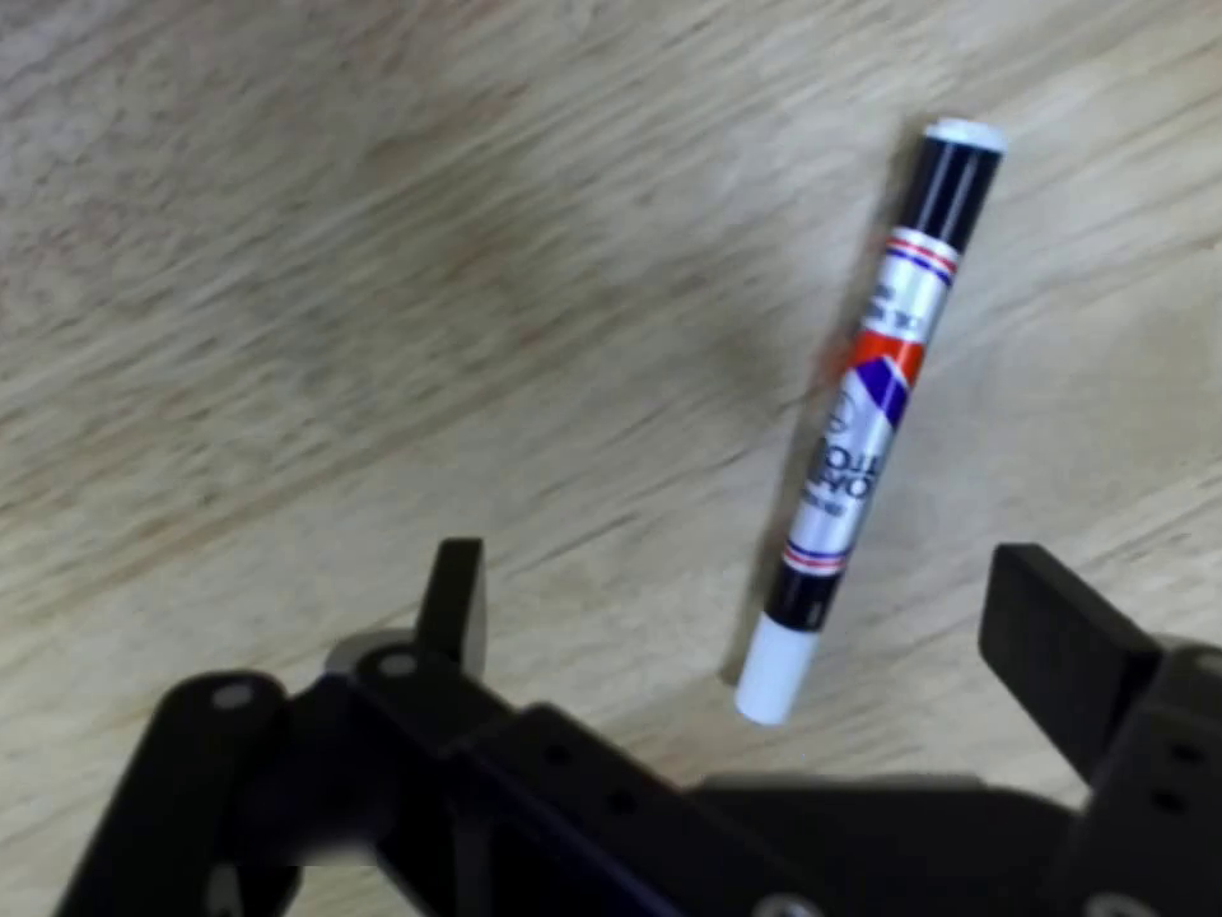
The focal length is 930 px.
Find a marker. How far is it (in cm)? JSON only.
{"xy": [866, 394], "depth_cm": 20.7}
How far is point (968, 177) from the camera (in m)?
0.189
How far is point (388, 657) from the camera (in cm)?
11.5
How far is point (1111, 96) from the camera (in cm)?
19.6
